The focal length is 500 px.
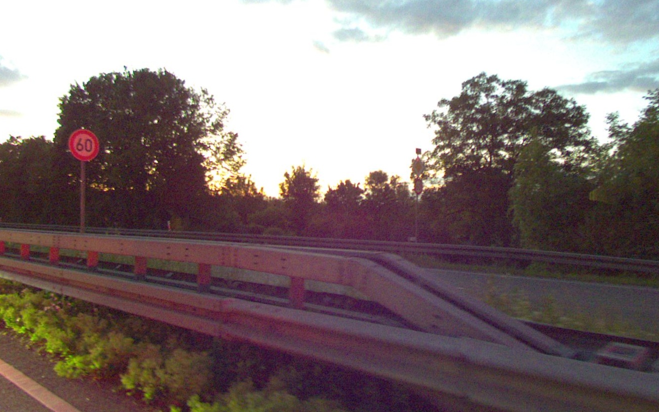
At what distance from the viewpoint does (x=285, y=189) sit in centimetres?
4159

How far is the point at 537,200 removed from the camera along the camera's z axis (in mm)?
19167

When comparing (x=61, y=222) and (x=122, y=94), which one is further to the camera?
(x=61, y=222)

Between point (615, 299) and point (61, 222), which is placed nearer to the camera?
point (615, 299)

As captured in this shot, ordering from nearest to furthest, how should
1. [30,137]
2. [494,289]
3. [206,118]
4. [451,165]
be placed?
[494,289], [451,165], [206,118], [30,137]

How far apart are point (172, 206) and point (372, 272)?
22.3 meters

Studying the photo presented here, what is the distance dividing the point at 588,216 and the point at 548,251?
1778 millimetres

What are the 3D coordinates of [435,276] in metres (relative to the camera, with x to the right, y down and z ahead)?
(2.92, 1.89, 13.72)

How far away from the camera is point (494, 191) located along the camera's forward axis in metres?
31.0

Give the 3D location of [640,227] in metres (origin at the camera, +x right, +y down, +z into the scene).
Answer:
(9.82, 0.68, 15.69)

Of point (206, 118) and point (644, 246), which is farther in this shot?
point (206, 118)

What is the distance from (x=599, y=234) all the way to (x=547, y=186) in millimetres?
2558

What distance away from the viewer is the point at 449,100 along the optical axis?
114 ft

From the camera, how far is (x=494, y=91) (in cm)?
3406

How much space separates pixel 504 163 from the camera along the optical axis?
31481 millimetres

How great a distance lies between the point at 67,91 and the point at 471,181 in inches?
1161

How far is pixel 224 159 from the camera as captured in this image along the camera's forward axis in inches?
1355

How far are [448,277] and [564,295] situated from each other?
3.67 meters

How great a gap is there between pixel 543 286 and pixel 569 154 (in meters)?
23.1

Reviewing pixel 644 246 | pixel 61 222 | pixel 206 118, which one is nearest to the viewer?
pixel 644 246

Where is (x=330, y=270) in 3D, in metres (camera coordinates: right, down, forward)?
(0.03, 1.90, 15.12)

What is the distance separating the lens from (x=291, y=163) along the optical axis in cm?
4154

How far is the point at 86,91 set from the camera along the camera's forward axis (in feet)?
122
